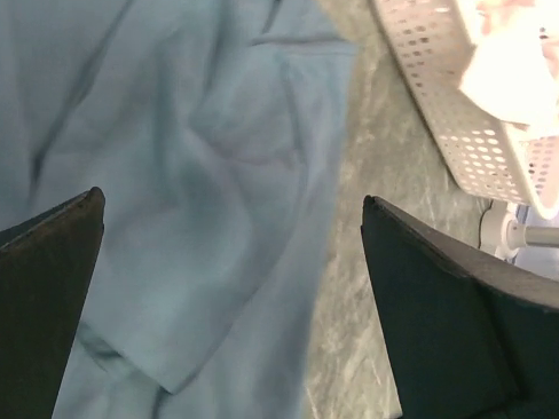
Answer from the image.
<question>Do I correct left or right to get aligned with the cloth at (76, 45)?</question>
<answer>Left</answer>
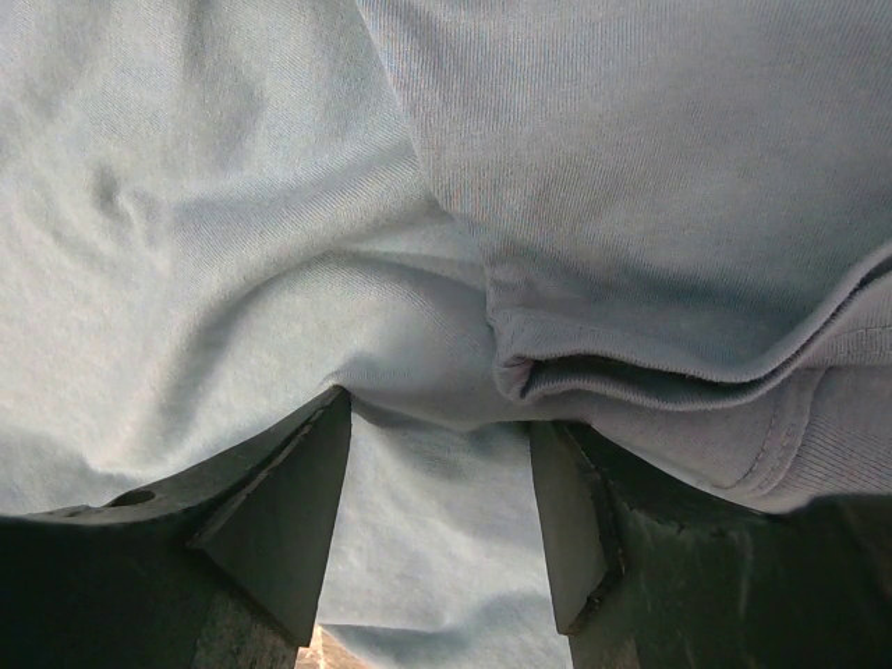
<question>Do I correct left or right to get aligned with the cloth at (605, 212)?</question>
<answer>Right</answer>
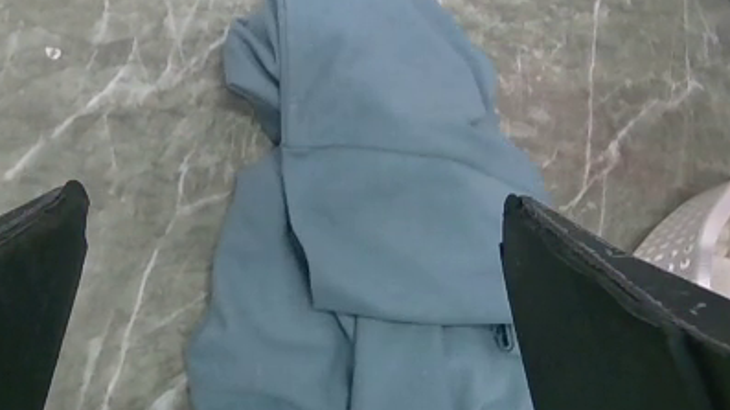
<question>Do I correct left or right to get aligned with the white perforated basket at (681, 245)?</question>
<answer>Right</answer>
